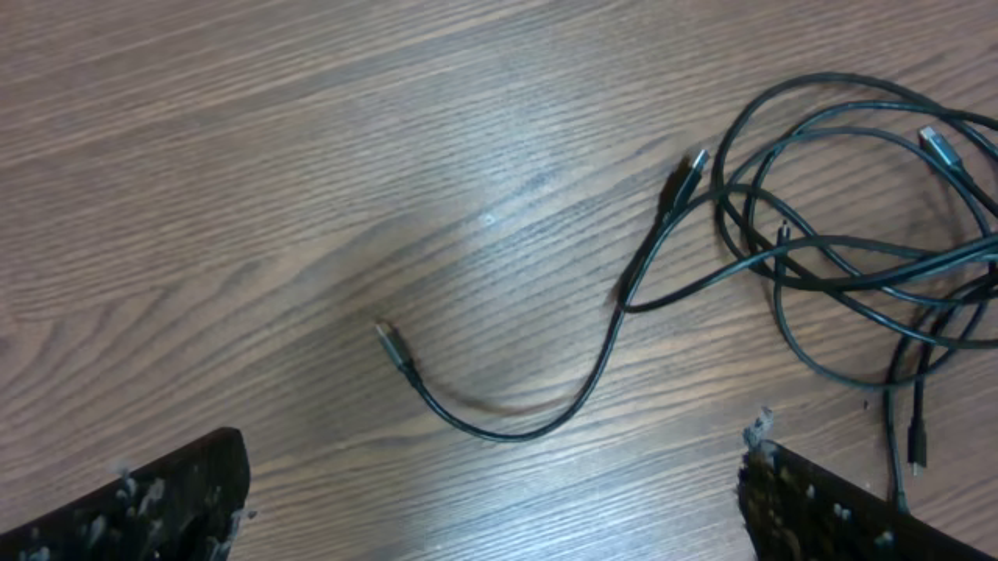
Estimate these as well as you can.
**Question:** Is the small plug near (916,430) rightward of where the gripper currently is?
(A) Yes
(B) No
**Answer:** (A)

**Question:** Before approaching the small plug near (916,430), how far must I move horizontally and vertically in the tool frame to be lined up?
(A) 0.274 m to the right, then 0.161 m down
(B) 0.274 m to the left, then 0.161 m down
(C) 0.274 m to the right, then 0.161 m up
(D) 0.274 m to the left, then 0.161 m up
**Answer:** (A)

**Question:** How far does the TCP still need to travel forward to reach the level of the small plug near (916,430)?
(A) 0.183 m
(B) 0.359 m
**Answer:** (A)

